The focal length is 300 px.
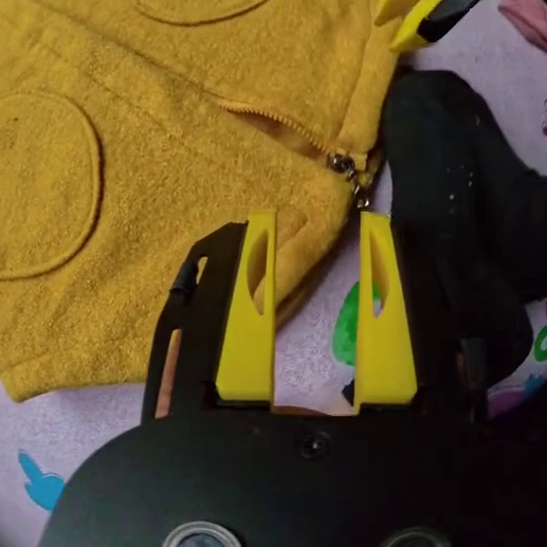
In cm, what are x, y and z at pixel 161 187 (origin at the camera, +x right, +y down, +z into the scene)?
(-9.4, -6.8, 23.1)

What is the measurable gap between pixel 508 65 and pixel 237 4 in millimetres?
357

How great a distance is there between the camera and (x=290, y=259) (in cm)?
22.8

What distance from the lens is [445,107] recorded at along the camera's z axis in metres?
0.20

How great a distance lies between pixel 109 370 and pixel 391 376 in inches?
9.33

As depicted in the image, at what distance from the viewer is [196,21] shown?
21.8 cm

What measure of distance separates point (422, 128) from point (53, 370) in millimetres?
372

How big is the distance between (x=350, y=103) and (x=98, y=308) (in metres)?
0.29

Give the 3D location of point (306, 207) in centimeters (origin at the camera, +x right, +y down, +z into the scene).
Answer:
(2.6, -5.3, 23.7)

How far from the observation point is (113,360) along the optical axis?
229 millimetres

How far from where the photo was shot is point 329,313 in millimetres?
255

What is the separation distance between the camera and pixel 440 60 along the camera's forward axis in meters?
0.25

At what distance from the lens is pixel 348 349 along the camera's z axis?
257 mm

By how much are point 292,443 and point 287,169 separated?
0.22m

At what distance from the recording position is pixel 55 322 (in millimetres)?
231

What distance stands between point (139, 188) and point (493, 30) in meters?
0.49

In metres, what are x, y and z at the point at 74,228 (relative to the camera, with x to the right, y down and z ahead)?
(-0.178, -0.033, 0.231)

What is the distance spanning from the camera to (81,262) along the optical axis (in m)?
0.23
